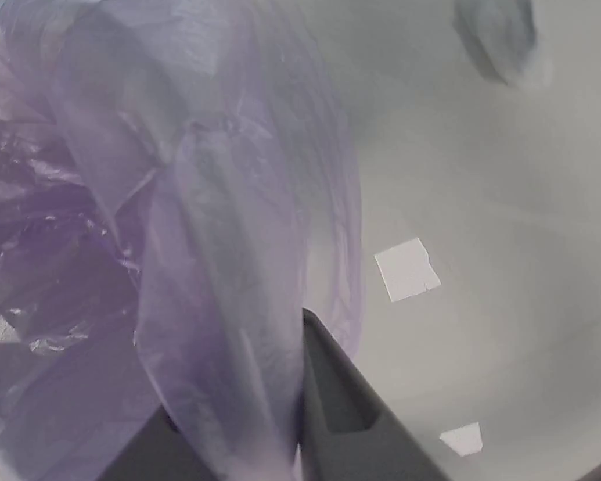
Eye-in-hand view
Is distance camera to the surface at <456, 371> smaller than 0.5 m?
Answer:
Yep
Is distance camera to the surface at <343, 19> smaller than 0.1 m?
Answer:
Nope
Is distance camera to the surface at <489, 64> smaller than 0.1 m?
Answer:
Nope
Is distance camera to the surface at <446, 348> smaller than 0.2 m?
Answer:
Nope
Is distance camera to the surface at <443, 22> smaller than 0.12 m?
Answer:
Nope
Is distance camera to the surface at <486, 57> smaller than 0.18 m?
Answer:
Nope
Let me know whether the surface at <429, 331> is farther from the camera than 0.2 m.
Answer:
Yep
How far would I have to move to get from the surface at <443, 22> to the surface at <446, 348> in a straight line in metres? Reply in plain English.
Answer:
Approximately 0.335 m.
